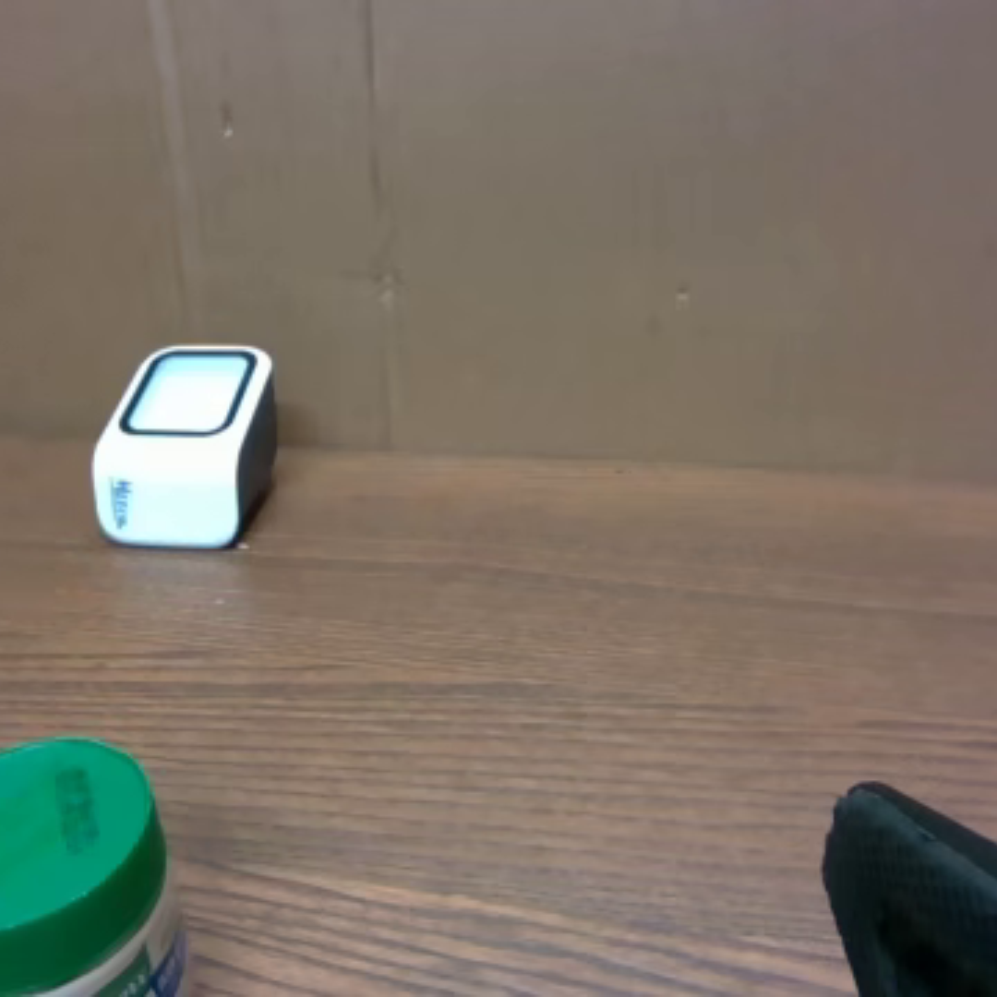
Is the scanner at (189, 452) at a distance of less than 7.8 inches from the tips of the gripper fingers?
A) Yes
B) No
B
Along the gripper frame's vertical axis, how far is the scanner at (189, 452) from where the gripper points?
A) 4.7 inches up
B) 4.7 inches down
B
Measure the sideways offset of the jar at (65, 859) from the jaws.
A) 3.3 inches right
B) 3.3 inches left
B
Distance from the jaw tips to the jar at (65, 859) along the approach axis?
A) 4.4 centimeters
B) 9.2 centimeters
B
